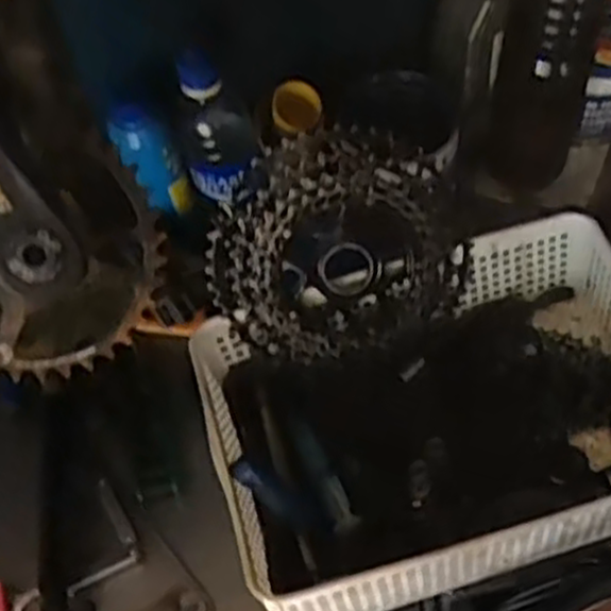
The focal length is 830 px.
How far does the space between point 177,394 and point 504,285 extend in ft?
0.929

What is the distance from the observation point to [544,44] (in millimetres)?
670

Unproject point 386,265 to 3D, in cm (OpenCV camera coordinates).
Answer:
(6.3, -2.9, 65.0)

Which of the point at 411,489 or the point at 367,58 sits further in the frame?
the point at 367,58

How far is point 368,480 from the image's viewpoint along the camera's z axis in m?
0.614

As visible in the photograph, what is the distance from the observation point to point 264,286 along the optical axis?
0.640m

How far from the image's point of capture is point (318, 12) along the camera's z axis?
0.707 meters

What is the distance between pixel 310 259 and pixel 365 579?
24.8 centimetres

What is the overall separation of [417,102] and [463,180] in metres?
0.087

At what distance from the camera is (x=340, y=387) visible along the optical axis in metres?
0.663

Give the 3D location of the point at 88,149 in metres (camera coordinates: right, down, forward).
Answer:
(-0.108, -0.076, 0.475)

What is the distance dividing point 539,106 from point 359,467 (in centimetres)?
34.4

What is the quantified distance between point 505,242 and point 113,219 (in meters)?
0.312

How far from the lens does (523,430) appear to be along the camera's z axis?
618 mm

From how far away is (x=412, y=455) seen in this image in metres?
0.630

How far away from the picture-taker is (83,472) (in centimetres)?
66.6

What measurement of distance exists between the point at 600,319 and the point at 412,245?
17.6 cm

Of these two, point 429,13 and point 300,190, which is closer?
point 300,190

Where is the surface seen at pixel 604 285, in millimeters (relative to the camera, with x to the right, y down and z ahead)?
(238, -17, 651)

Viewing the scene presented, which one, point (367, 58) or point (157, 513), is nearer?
point (157, 513)

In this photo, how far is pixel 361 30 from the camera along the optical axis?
2.347 ft
